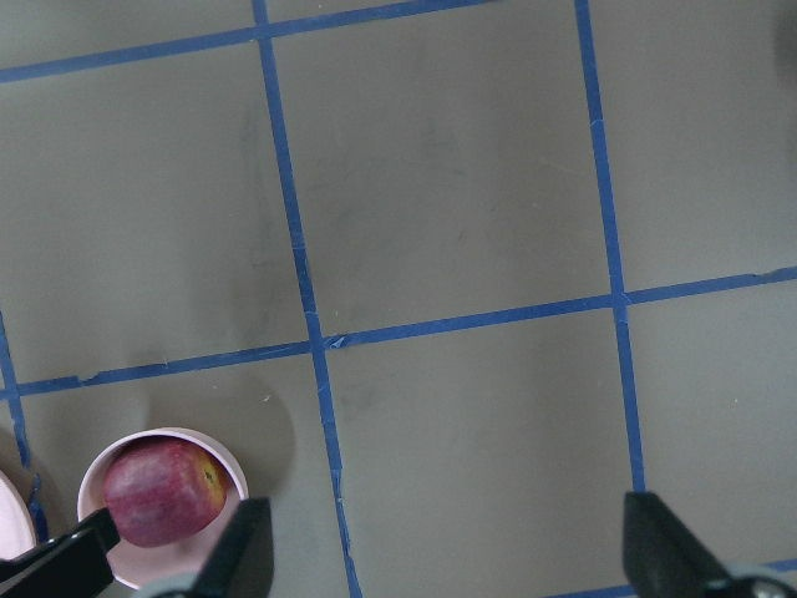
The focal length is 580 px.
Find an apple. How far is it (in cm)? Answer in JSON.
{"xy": [165, 486], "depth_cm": 39.4}
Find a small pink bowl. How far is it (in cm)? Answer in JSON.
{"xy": [137, 566], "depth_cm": 42.4}
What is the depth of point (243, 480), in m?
0.424
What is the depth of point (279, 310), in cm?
44.3
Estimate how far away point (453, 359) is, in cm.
44.6
